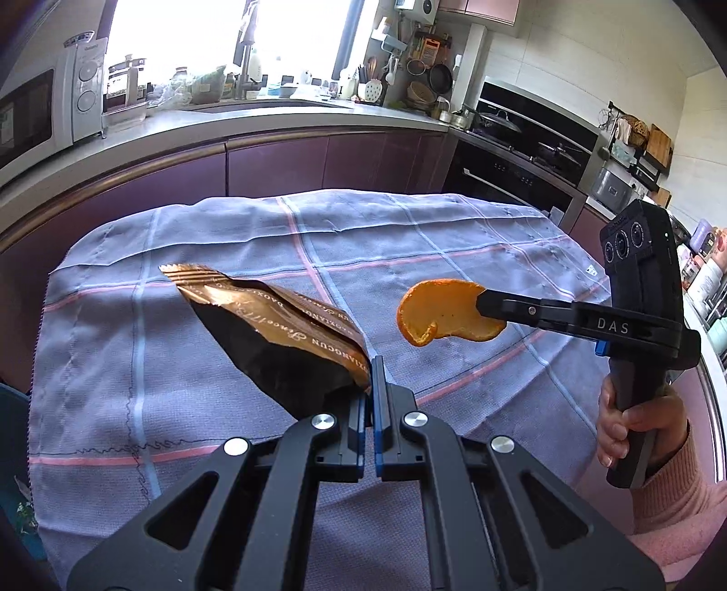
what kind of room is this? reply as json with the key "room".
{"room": "kitchen"}

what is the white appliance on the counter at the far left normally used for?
heating up food

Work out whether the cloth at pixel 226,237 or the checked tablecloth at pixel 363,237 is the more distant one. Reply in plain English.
The checked tablecloth is more distant.

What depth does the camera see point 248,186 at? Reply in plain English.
Point 248,186 sits about 58.5 centimeters away.

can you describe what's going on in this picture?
in a kitchen, a black gripper in the foreground is holding a shiny brown and gold wrapper over a table with a bluish checked cloth. on the right, a hand is holding another black gripper marked 'das', which has a piece of orange peel in its jaws. behind the table there are purple cabinets, a stove and a bright window.

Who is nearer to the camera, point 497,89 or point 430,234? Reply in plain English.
Going with point 430,234.

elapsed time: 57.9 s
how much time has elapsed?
57.9 s

